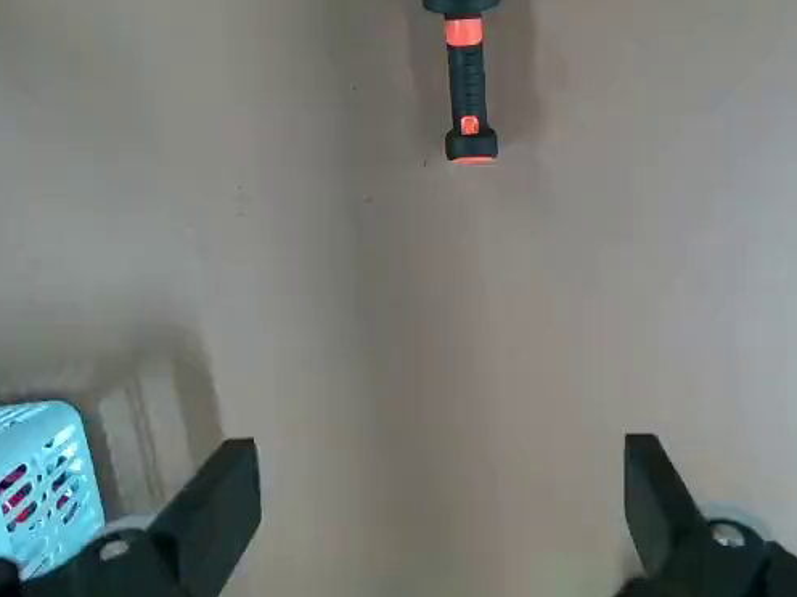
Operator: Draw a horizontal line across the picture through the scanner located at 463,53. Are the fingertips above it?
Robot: no
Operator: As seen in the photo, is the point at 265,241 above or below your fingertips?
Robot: above
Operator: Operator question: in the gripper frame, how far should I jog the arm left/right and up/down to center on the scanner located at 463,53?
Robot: left: 0.3in, up: 6.1in
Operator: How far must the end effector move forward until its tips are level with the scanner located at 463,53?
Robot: 15.9in
